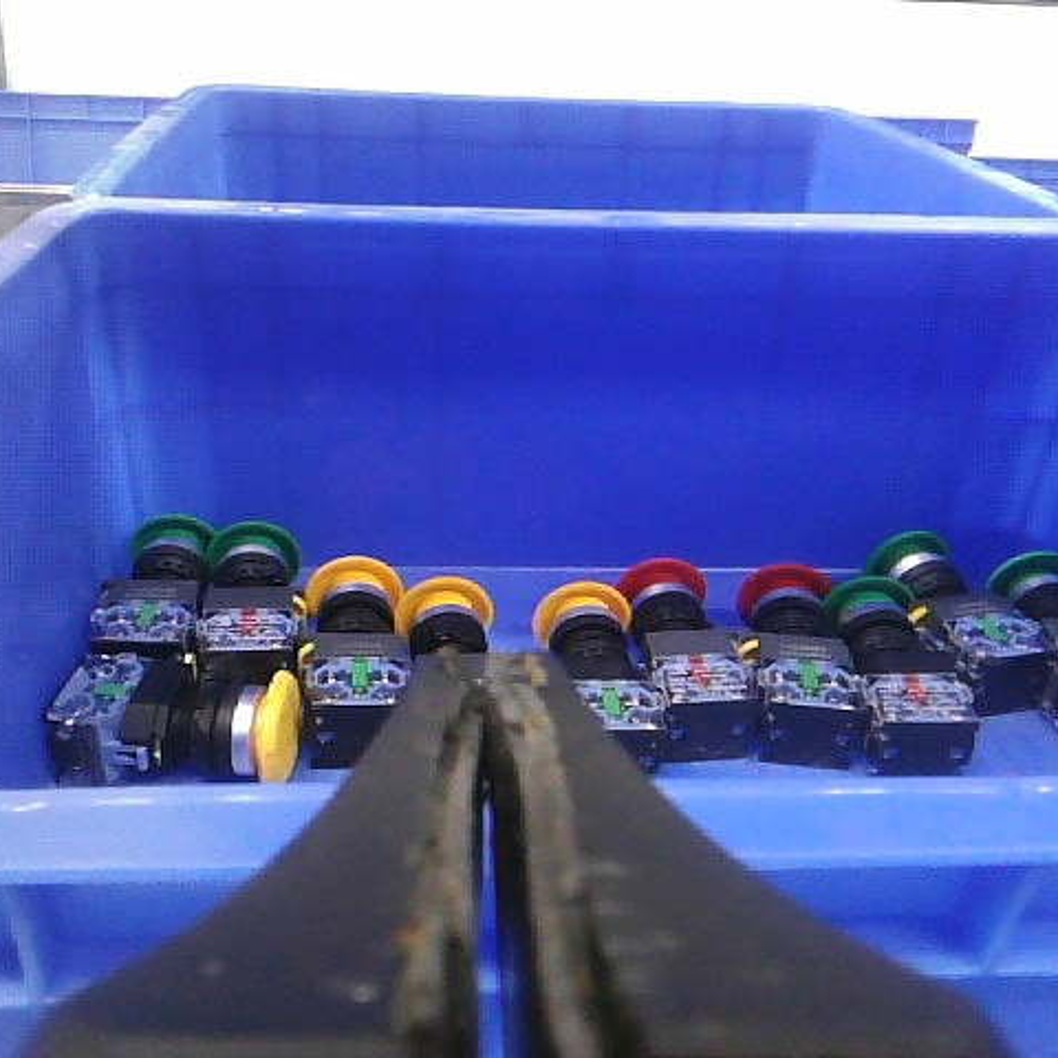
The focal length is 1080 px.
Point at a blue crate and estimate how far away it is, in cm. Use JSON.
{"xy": [270, 144], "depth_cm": 70.8}
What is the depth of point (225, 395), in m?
0.44
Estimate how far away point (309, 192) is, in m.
0.72
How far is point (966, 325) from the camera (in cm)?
44.4
